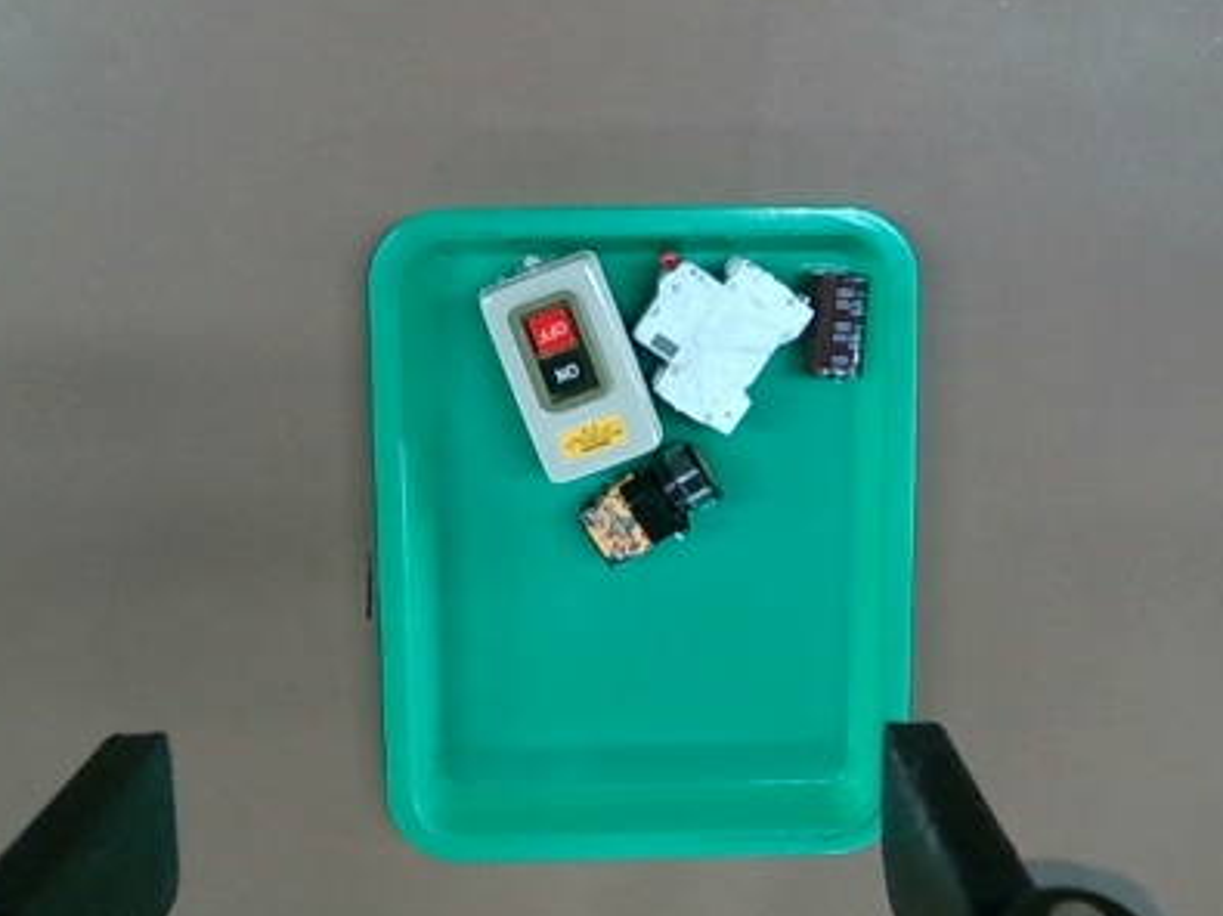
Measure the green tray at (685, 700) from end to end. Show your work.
Actual size ≈ 32.8 cm
Edges: (642, 208), (642, 855)
Size in pixels = 855 - 208 = 647 px
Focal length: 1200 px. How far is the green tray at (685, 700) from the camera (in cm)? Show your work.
Depth = focal length · actual size / size in pixels = 1200 · 32.8 / 647 = 60.8 cm
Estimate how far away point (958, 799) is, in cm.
12.7
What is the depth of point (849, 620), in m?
0.62
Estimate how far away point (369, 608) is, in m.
0.62
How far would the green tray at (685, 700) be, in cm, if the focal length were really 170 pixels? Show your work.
Depth = focal length · actual size / size in pixels = 170 · 32.8 / 647 = 8.6 cm
